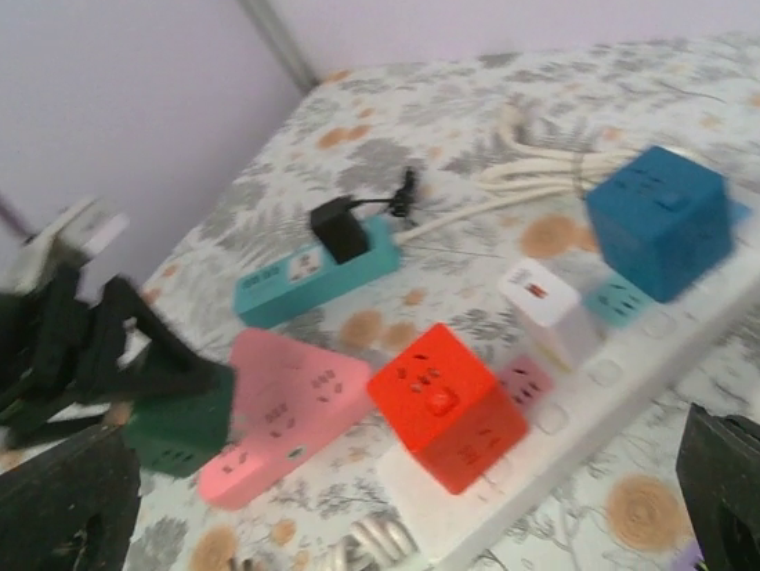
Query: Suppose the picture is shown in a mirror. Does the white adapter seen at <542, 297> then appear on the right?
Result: No
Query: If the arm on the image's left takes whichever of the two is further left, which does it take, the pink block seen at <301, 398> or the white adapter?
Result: The pink block
